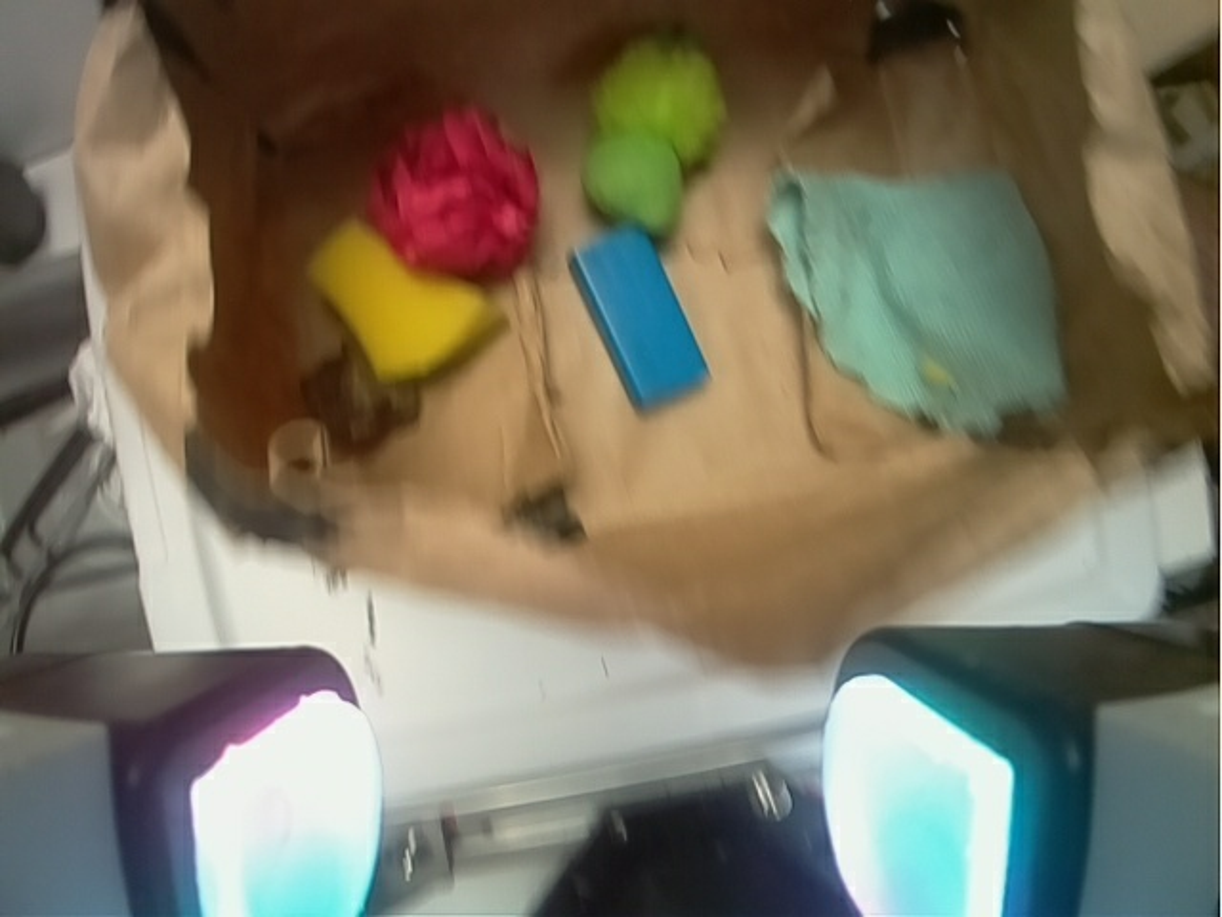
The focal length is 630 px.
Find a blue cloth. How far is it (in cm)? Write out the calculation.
Position in the image: (923, 277)
Edges: (803, 305), (1055, 303)
Size in the image = sqrt((1055 - 803)**2 + (305 - 303)**2) = 252 px
Physical size ~ 8.3 cm
Depth = focal length * physical size / size in the image = 630 * 8.3 / 252 = 20.8 cm
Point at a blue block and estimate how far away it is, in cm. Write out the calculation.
Position in the image: (621, 277)
Edges: (603, 237), (675, 398)
Size in the image = sqrt((675 - 603)**2 + (398 - 237)**2) = 176 px
Physical size ~ 6.4 cm
Depth = focal length * physical size / size in the image = 630 * 6.4 / 176 = 22.9 cm
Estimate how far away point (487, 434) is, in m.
0.240
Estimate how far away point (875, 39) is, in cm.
23.6
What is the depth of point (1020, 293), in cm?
20.5
